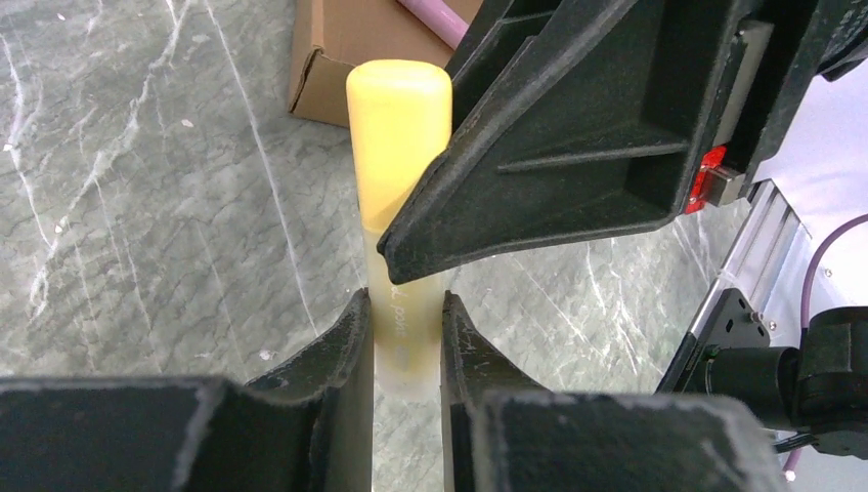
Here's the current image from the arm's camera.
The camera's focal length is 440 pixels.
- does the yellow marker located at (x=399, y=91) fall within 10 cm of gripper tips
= Yes
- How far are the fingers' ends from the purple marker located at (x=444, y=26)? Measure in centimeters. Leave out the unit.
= 25.1
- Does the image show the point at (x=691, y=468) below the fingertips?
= Yes
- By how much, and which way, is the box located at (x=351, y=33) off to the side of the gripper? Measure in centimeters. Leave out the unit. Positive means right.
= -5.1
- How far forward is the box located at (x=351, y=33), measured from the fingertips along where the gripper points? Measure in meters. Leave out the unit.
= 0.221
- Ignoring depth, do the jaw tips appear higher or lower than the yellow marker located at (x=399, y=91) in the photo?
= Lower
